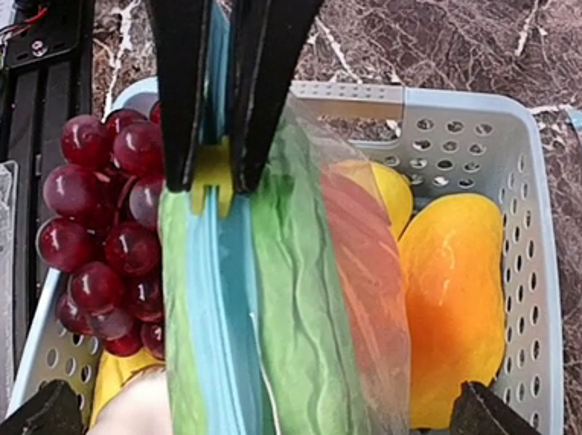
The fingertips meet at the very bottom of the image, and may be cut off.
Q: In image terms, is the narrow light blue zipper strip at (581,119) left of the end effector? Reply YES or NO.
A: NO
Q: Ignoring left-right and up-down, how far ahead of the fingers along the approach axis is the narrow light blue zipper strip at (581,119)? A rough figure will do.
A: ~23 centimetres
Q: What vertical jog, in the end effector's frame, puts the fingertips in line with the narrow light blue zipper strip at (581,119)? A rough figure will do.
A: 3 centimetres down
